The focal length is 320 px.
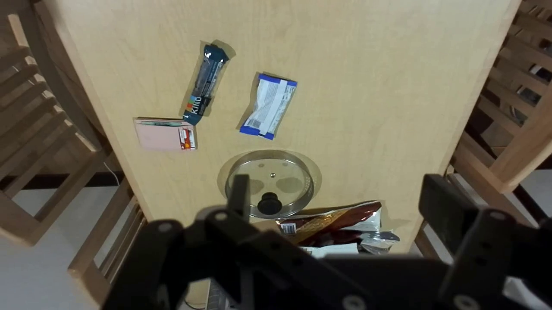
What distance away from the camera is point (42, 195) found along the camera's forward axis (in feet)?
5.516

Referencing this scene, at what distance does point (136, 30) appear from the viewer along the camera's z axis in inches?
20.31

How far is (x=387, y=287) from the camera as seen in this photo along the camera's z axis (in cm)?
8.5

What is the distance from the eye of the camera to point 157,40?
0.526 m

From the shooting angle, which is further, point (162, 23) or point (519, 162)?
point (519, 162)

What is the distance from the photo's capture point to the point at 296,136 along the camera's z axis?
66.9 cm

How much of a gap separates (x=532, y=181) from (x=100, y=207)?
2.364 metres

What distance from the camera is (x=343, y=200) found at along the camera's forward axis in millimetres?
806

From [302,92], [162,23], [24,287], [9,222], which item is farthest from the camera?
[24,287]

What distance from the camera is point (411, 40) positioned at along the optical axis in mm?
538

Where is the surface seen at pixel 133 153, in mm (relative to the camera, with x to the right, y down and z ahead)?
(-313, -6, 686)

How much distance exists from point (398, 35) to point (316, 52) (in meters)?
0.139

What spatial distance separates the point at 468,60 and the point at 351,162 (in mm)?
299

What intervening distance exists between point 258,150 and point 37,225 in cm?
54.8

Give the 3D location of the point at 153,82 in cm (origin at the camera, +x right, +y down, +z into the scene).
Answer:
(-22.6, -13.5, 57.7)

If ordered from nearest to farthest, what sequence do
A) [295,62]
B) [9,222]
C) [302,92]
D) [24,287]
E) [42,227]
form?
[295,62]
[302,92]
[9,222]
[42,227]
[24,287]

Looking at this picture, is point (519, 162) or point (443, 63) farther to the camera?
point (519, 162)

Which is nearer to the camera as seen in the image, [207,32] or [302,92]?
[207,32]

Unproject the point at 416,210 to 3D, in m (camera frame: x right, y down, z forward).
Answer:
(0.367, 0.145, 0.837)

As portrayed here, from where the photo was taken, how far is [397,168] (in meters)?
0.736

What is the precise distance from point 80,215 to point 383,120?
158.0cm

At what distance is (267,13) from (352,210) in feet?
1.720

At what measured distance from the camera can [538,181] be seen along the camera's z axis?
1.807 metres
